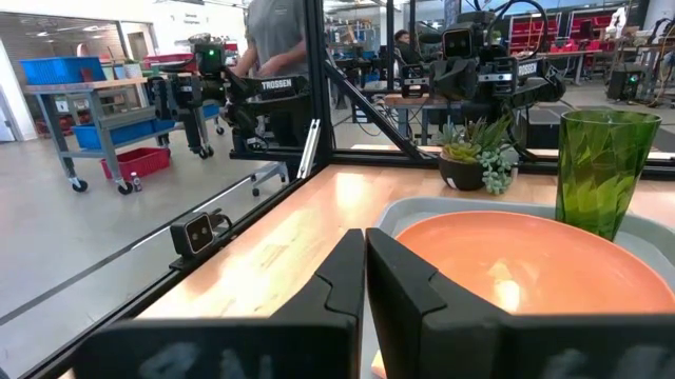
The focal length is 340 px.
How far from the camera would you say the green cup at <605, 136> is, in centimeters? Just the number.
36.3
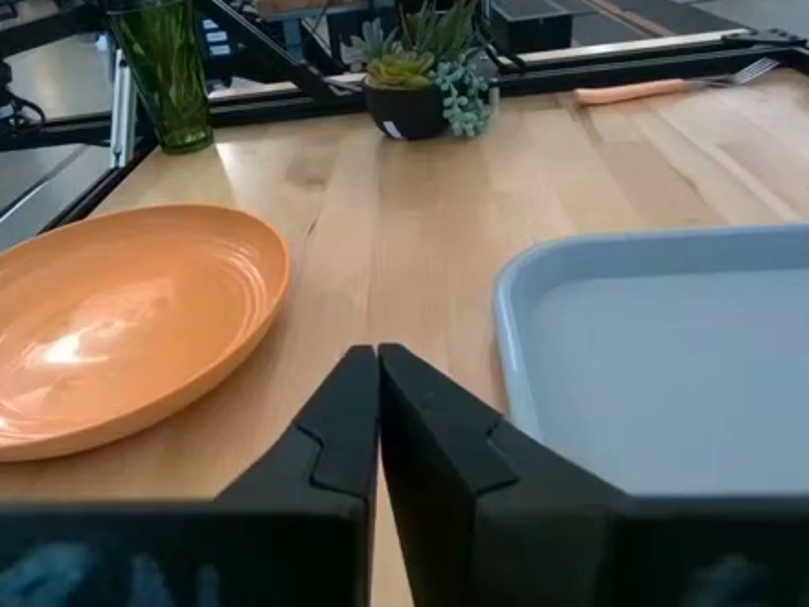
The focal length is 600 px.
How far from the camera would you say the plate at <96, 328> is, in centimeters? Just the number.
39.9
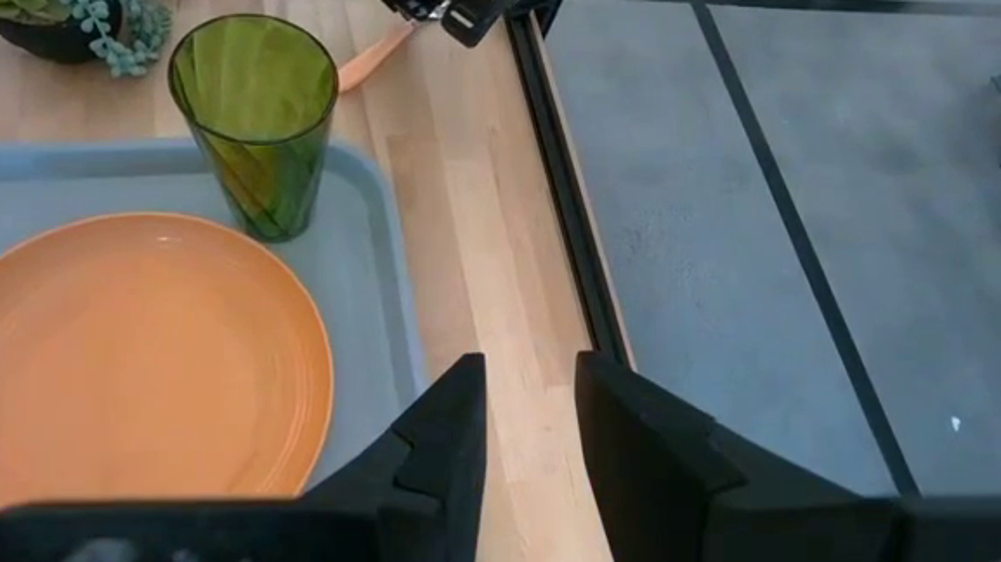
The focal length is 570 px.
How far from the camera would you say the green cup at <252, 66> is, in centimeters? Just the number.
34.7
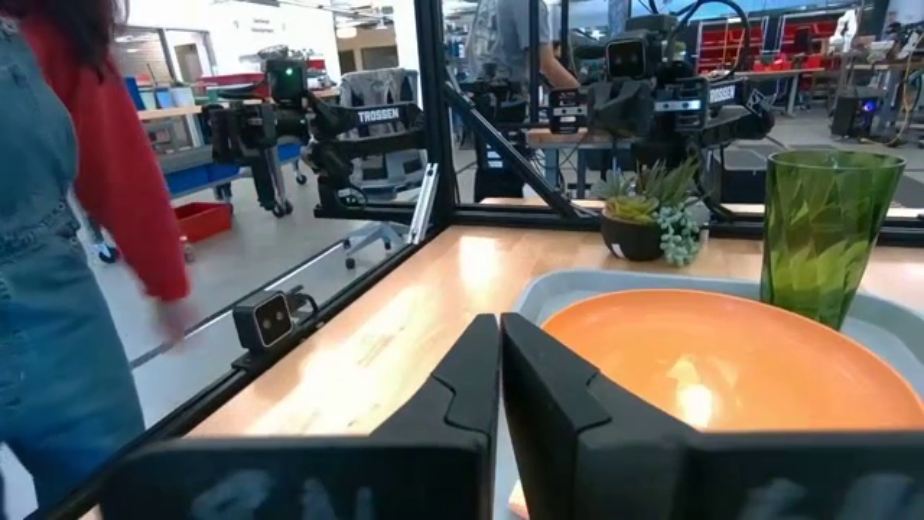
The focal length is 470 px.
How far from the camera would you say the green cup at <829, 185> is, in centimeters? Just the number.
36.3
